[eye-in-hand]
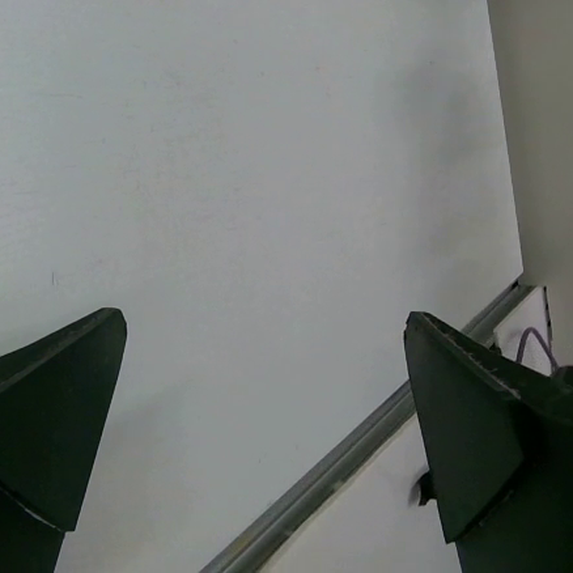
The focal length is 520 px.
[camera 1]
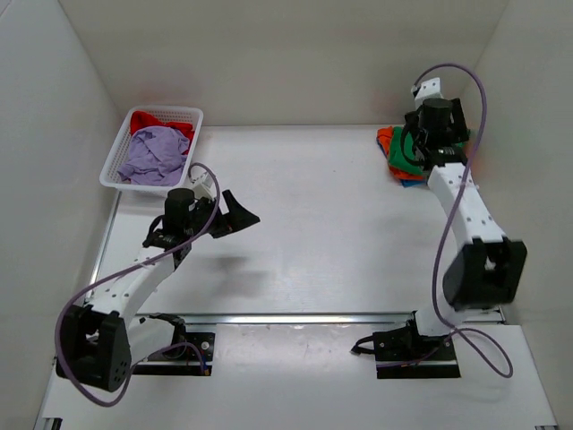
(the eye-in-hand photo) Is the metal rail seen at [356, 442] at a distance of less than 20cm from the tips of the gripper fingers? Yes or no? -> No.
